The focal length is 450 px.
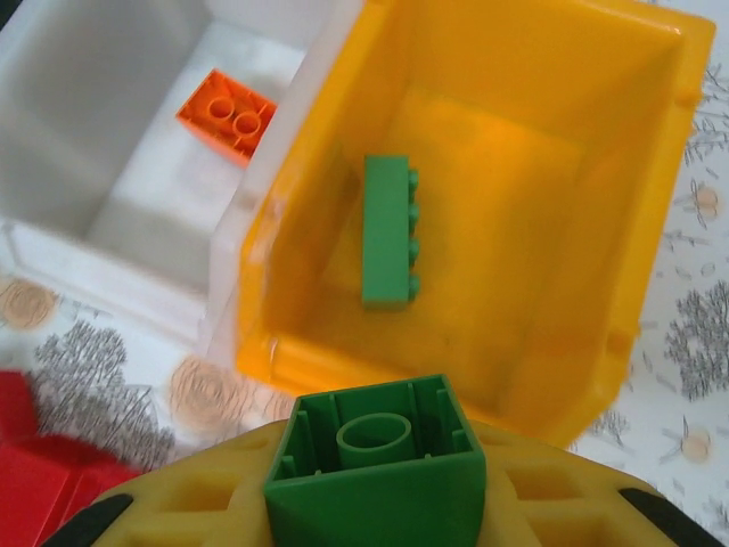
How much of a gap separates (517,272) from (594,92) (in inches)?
3.34

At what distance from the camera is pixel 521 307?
0.684 ft

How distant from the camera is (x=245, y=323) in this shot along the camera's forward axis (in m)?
0.157

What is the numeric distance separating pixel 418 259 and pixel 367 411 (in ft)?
0.434

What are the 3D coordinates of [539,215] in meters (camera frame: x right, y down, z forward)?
(0.084, -0.028, 0.219)

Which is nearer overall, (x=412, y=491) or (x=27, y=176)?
(x=412, y=491)

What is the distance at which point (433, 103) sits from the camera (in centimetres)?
23.4

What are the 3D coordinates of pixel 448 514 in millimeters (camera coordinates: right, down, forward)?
(12, 36, 66)

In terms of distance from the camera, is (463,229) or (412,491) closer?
(412,491)

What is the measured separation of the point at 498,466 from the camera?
0.070 m

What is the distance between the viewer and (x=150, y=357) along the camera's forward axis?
211 millimetres

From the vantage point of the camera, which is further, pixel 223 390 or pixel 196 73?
pixel 196 73

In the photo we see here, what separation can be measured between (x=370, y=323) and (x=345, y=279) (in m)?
0.024

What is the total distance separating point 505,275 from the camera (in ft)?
0.697

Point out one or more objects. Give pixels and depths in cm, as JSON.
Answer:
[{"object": "white bin", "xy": [137, 194], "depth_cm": 22.8}, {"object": "orange brick", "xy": [228, 111], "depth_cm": 21.8}, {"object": "yellow bin", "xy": [638, 296], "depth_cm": 13.4}, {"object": "long green brick", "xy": [387, 228], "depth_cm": 18.5}]

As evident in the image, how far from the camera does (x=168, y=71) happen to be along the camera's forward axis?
0.769 feet

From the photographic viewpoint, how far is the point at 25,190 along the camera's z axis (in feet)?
0.596

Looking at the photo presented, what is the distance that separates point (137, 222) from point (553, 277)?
206 millimetres
